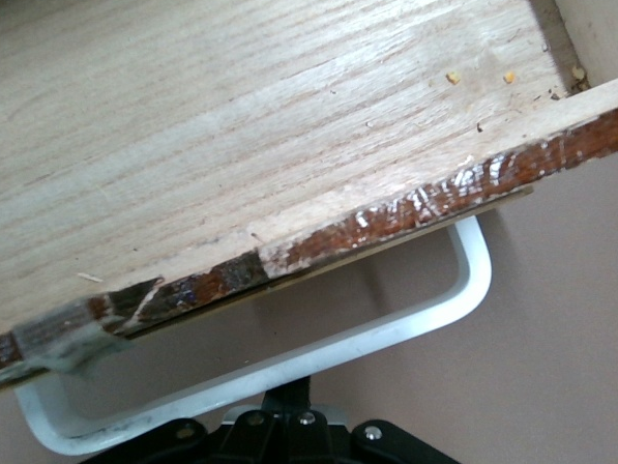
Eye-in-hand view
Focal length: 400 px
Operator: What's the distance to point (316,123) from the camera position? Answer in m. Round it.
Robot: I'd say 0.17 meters.
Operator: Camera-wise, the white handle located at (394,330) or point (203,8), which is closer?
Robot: It looks like the white handle located at (394,330) is nearer.
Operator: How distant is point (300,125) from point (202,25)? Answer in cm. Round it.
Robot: Around 6 centimeters, point to point.
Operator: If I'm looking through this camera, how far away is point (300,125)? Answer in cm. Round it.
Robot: It's roughly 17 centimeters from the lens.
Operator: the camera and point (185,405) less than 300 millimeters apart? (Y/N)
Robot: Y
